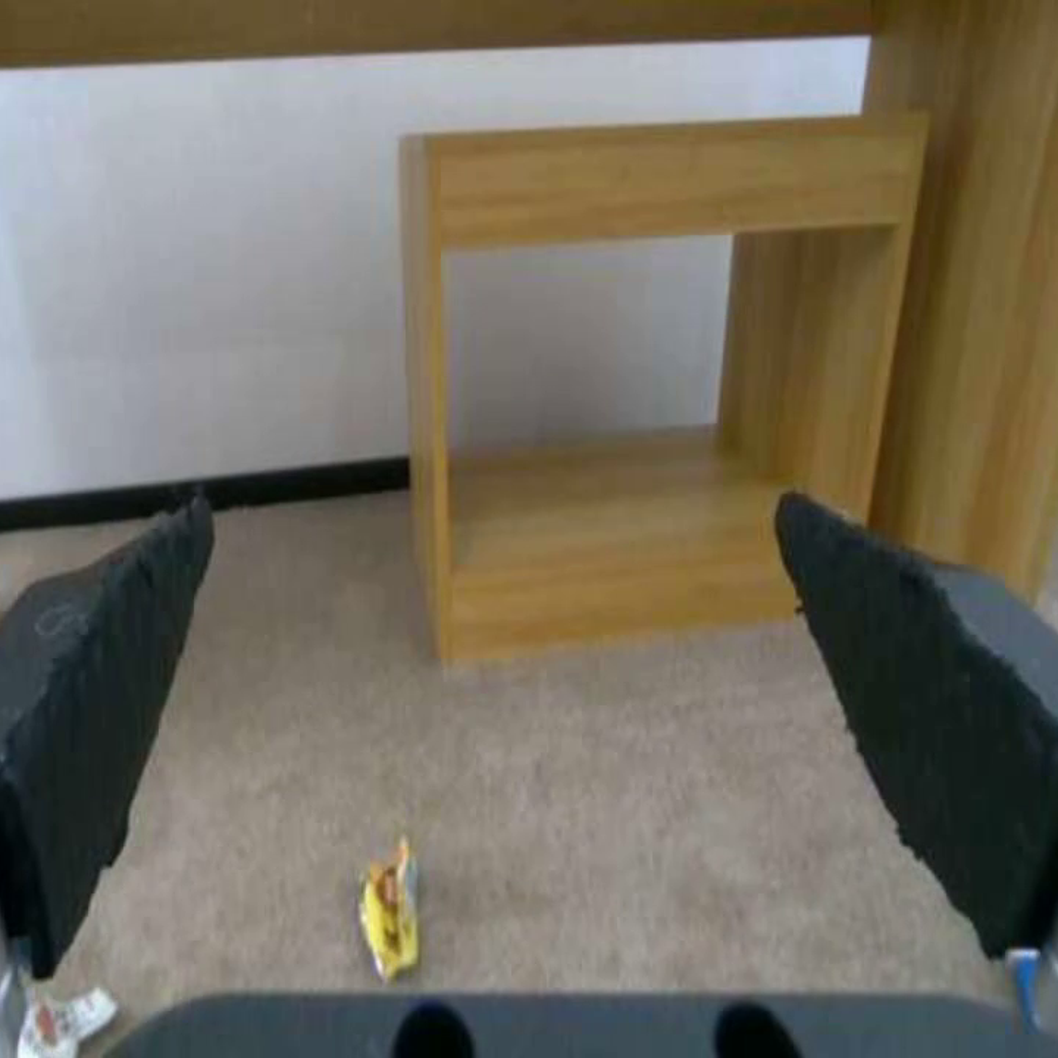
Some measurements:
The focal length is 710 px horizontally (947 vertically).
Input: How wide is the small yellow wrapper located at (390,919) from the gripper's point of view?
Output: That'd be about 4.9 cm.
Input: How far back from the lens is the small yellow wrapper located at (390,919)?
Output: I'd say 58.8 cm.
